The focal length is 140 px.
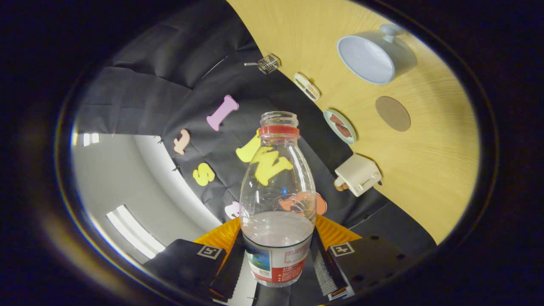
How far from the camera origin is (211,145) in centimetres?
101.4

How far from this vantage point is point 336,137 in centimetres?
74.1

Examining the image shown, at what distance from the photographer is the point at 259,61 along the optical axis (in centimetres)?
48.1

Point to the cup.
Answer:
[374, 57]

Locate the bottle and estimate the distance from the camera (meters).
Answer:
(277,200), 0.086 meters

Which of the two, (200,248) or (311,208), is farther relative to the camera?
(311,208)

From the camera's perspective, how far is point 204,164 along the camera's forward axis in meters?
1.092

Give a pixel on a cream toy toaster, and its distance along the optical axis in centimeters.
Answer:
(358, 174), 48.3 centimeters

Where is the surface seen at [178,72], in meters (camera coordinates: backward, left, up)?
(-0.640, 0.732, 0.746)

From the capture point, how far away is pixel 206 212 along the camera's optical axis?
1395 millimetres

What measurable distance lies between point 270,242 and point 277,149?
75mm

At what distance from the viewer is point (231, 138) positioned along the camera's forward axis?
0.947 metres

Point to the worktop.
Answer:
(424, 170)

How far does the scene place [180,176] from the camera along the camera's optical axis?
4.371 feet

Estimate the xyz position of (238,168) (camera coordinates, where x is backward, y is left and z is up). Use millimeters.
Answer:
(-1003, 276, -86)

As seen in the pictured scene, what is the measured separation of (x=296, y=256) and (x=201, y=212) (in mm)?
1815

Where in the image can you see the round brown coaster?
(392, 114)

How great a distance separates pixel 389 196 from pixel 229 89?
1.257 metres

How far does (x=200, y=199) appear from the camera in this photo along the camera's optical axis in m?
1.236

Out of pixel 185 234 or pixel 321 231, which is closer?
pixel 321 231

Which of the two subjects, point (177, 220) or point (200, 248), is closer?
point (200, 248)

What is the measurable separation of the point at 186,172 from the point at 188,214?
0.942 m
